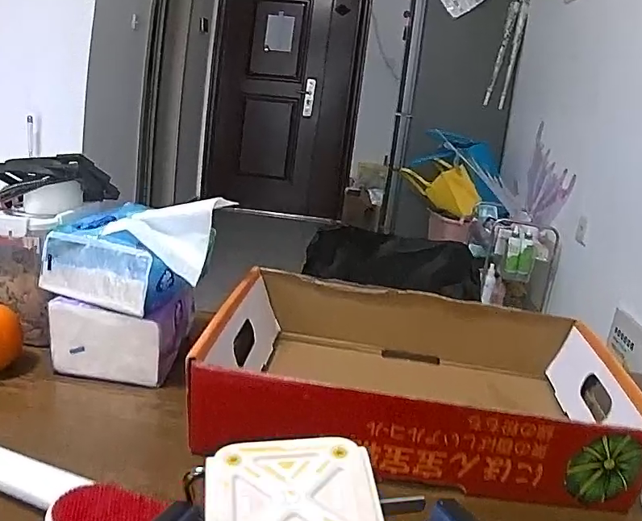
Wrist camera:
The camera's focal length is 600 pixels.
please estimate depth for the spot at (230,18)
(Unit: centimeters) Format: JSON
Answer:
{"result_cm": 446.6}
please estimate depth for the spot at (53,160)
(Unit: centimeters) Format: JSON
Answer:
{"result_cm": 50.7}
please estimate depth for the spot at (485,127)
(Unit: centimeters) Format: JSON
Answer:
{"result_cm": 295.9}
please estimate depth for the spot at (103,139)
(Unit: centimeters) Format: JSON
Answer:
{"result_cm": 283.4}
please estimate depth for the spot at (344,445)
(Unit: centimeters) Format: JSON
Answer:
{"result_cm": 14.5}
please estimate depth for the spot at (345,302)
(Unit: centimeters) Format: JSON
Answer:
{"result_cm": 58.1}
